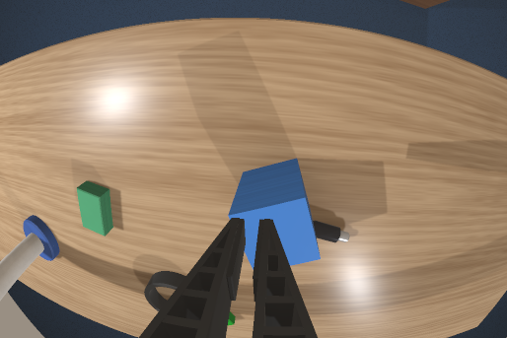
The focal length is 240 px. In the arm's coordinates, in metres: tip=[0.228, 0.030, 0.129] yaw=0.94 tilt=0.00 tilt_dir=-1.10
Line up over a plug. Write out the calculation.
Plug: at (329, 233)
Going straight down, the gripper lands at: (266, 146)
Offset right in the image: about 0.067 m
Offset up in the image: about -0.086 m
Image right, in the arm's axes = (cos(yaw), sin(yaw)) = (cos(0.94), sin(0.94)) = (0.590, 0.808)
Image up, in the arm's axes = (-sin(yaw), cos(yaw)) = (-0.808, 0.590)
Move = offset right * image right + offset up * image up = 0.067 * (0.590, 0.808) + (-0.086) * (-0.808, 0.590) = (0.109, 0.003) m
Target = tip + move = (0.228, 0.030) + (0.109, 0.003) = (0.337, 0.033) m
Length of the move = sqrt(0.109^2 + 0.003^2) = 0.109 m
Lined up already (within 0.02 m)? 0.109 >= 0.02, so no
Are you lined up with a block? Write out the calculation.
Block: at (280, 204)
Going straight down, the gripper lands at: (266, 146)
Offset right in the image: about 0.013 m
Offset up in the image: about -0.016 m
Image right, in the arm's axes = (cos(yaw), sin(yaw)) = (cos(0.94), sin(0.94)) = (0.590, 0.808)
Image up, in the arm's axes = (-sin(yaw), cos(yaw)) = (-0.808, 0.590)
Move = offset right * image right + offset up * image up = 0.013 * (0.590, 0.808) + (-0.016) * (-0.808, 0.590) = (0.021, 0.001) m
Target = tip + move = (0.228, 0.030) + (0.021, 0.001) = (0.249, 0.031) m
Length of the move = sqrt(0.021^2 + 0.001^2) = 0.021 m
Lined up (within 0.02 m)? 0.021 >= 0.02, so no
